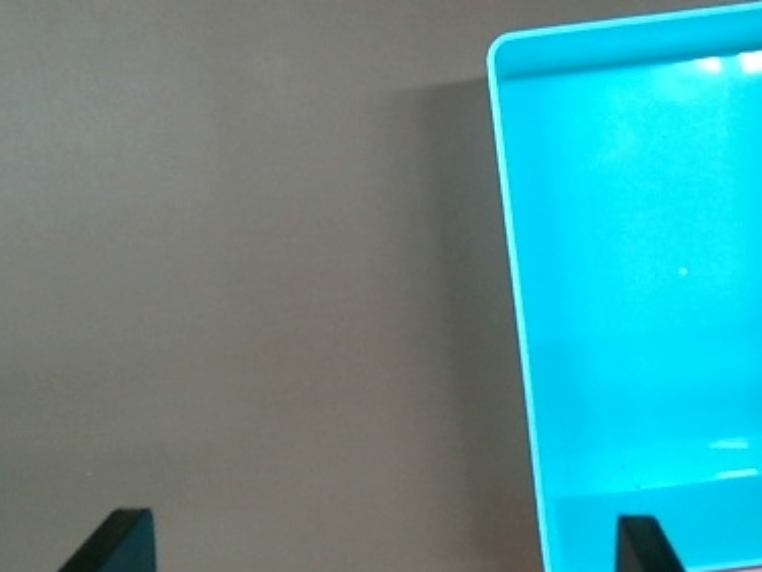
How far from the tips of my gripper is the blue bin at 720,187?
About 42.2 centimeters.

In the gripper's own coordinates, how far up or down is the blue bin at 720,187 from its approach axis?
5.7 centimeters up.

